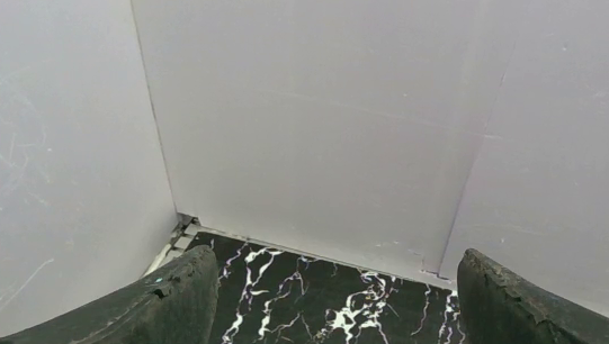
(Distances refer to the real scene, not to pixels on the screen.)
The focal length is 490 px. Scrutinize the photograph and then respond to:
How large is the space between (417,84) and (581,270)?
31.8 centimetres

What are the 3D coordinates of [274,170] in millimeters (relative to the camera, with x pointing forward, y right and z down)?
(639, -38, -2)

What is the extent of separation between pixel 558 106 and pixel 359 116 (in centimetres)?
20.8

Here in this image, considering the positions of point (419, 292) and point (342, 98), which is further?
point (419, 292)

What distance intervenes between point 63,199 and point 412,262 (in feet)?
1.40

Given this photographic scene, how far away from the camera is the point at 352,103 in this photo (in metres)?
0.55

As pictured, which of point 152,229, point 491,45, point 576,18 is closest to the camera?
point 576,18

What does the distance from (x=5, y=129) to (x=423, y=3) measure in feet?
1.28

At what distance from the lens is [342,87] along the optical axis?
1.765 feet

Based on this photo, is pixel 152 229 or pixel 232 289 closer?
pixel 232 289

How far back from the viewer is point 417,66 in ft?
1.64

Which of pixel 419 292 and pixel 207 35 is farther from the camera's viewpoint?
pixel 419 292

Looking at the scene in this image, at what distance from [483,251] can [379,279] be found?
14.1 cm

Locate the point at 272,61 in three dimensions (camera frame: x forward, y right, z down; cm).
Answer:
(54.9, -3.3, -12.1)

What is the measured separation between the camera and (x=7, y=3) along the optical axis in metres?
0.42

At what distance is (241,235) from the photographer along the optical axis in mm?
712

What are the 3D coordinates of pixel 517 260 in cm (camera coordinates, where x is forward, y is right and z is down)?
(59.3, 27.1, 11.2)

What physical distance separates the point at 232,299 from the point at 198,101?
0.25 meters

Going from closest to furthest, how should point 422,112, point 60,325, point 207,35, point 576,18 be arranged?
point 60,325, point 576,18, point 422,112, point 207,35

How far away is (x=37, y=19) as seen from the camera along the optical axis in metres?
0.45

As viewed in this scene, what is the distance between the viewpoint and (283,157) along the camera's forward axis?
0.62 metres

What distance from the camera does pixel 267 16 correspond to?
52.2 cm

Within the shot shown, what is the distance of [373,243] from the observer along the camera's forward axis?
65.5 cm
